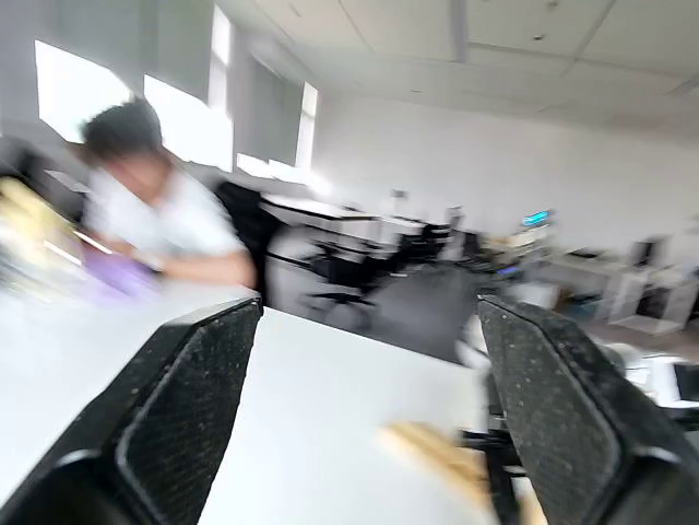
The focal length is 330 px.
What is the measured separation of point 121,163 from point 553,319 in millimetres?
1023

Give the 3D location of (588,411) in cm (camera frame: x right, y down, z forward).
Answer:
(3.7, 2.1, 5.4)

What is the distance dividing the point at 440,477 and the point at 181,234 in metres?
0.860

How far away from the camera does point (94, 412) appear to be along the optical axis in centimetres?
5.1

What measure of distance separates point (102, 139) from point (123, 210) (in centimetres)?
18.6

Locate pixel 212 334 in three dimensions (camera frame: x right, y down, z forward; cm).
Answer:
(-3.1, 1.1, 7.1)

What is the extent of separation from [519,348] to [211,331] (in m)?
0.068

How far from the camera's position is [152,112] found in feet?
2.724

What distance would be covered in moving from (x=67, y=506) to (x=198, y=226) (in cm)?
97.3

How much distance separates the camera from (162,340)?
0.210 feet

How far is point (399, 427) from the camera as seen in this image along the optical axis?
45.5 cm

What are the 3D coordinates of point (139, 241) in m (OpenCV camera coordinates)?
(-0.607, -0.117, 0.916)

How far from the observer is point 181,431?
0.195ft

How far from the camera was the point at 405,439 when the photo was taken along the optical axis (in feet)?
1.424

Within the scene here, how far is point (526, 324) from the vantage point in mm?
71

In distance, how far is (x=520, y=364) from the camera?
0.073m

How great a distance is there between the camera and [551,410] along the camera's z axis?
63 millimetres

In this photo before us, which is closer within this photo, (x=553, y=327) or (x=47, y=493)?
(x=47, y=493)
